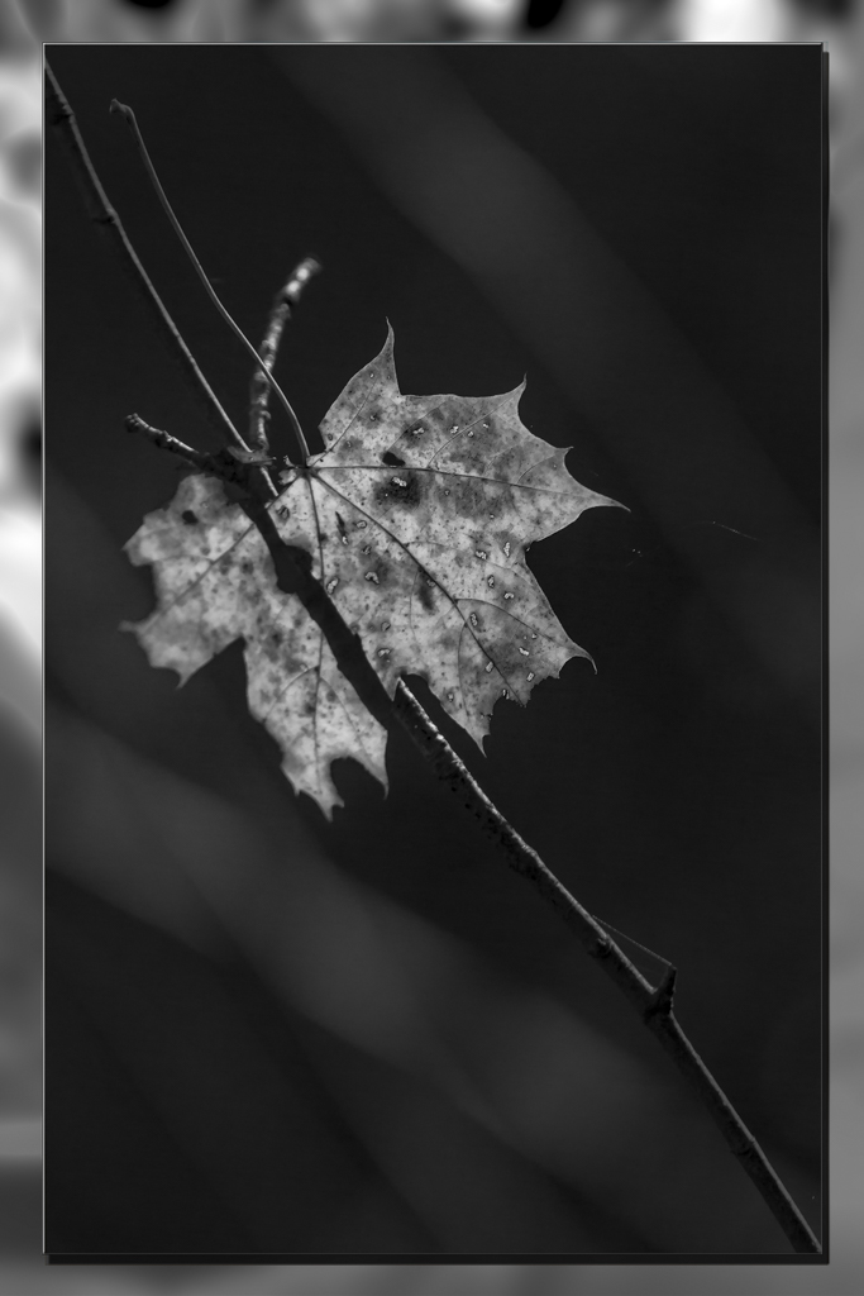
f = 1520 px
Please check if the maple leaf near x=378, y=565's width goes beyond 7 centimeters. yes
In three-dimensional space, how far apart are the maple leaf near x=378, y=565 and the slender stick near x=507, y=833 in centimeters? 7.1
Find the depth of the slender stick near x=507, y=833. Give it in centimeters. 36.5
